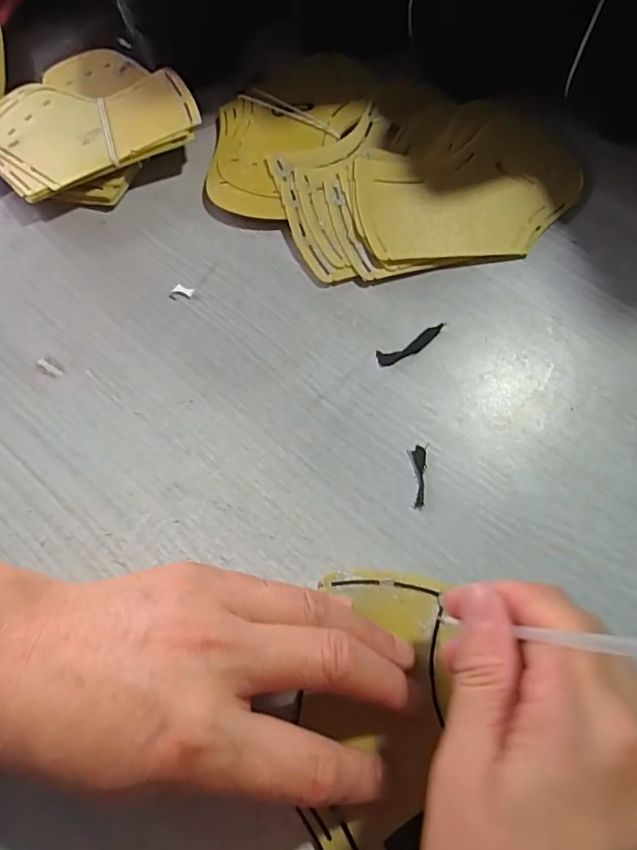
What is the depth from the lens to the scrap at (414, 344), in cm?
29.2
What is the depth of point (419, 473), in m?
0.261
